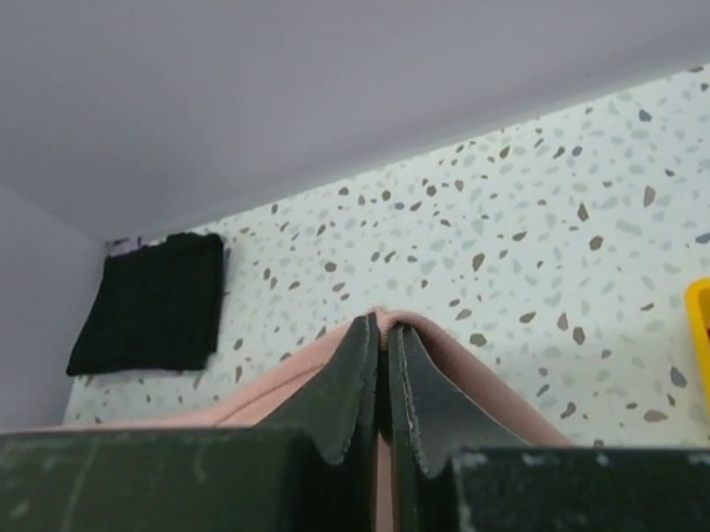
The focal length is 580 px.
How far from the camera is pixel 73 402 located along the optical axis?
0.96m

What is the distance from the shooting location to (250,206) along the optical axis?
96.9cm

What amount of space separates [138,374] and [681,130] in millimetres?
830

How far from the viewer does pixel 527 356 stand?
62.9 cm

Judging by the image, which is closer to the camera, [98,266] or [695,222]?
[695,222]

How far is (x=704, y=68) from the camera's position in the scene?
674mm

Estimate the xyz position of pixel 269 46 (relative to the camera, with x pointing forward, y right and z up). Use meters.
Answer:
(0.712, -0.104, 0.269)

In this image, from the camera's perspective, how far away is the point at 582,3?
2.122 feet

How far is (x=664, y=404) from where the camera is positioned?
540 mm

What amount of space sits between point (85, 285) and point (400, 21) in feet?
2.50

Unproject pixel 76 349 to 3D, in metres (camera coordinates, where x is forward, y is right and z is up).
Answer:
(0.933, -0.435, -0.130)

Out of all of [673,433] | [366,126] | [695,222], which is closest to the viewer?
[673,433]

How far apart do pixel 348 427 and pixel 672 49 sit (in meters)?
0.79

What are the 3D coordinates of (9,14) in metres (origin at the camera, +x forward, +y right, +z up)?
(0.683, -0.399, 0.291)

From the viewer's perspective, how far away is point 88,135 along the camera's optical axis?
0.87 metres

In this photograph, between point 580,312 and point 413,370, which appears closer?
point 413,370

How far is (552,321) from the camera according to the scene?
631mm

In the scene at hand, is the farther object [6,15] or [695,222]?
[6,15]

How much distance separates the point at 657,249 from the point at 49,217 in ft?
3.21

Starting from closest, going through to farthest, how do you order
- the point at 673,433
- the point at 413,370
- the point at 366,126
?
1. the point at 673,433
2. the point at 413,370
3. the point at 366,126

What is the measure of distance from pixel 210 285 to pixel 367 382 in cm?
81.3

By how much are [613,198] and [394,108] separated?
1.035ft

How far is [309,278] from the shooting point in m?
0.83
